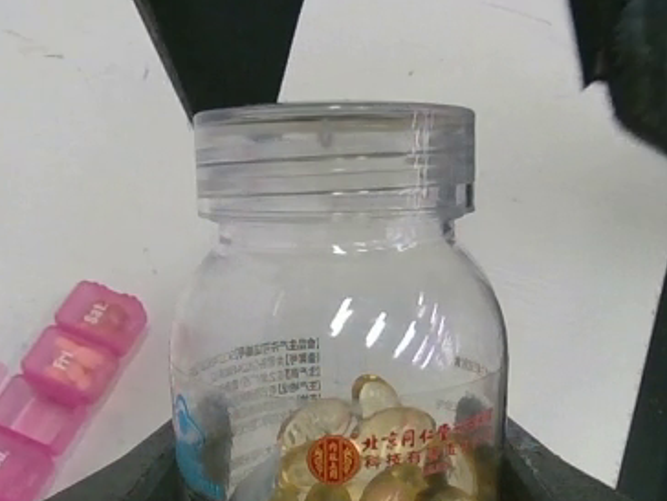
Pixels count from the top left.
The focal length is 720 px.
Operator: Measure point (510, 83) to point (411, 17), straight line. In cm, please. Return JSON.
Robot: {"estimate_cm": 9.0}
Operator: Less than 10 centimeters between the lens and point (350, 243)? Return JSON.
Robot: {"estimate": true}
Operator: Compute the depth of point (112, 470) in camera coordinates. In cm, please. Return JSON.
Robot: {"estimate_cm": 10.2}
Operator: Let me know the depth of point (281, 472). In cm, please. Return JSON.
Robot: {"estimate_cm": 8.6}
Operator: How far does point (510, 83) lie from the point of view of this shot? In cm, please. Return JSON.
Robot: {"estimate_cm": 47.3}
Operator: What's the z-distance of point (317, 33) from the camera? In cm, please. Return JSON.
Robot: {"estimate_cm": 50.8}
